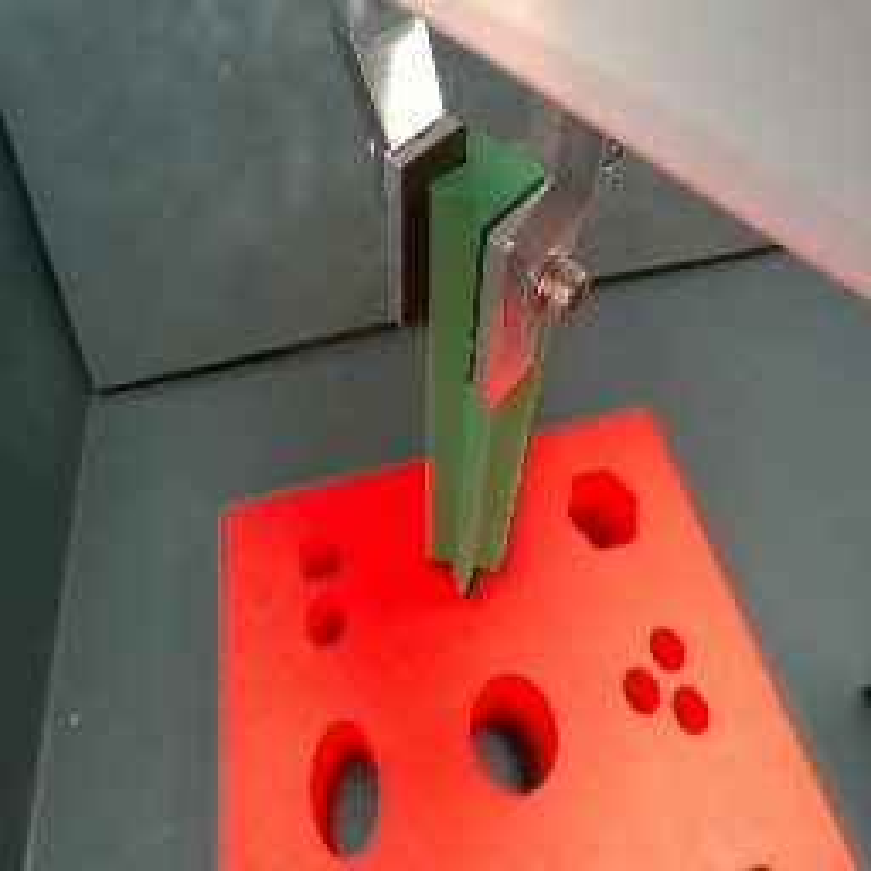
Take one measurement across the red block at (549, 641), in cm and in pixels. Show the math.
Real span ≈ 23.0 cm
Edge pixels: (222, 641), (750, 641)
Span in pixels = 750 - 222 = 528 px
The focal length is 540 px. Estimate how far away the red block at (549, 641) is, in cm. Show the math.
Depth = focal length · real span / span in pixels = 540 · 23.0 / 528 = 23.5 cm
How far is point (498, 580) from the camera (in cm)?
24.5
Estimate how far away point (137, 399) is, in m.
0.36
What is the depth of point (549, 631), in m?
0.23
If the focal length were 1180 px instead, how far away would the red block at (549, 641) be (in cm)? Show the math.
Depth = focal length · real span / span in pixels = 1180 · 23.0 / 528 = 51.4 cm
